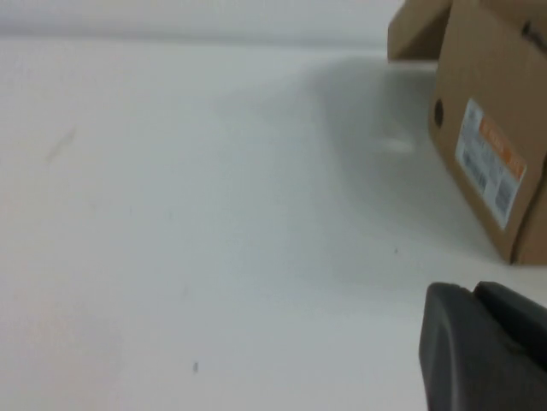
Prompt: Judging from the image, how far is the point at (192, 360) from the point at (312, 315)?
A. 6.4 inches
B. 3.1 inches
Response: B

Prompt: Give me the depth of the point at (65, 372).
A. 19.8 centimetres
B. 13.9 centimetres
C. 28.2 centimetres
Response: C

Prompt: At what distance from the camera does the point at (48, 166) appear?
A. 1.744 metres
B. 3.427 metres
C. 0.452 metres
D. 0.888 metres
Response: C

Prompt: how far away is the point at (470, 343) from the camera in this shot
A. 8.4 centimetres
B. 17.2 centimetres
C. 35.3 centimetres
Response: A

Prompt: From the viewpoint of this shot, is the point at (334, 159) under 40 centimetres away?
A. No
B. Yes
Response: A

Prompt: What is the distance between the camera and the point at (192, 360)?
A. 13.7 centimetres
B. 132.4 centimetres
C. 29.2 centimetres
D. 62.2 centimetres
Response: C

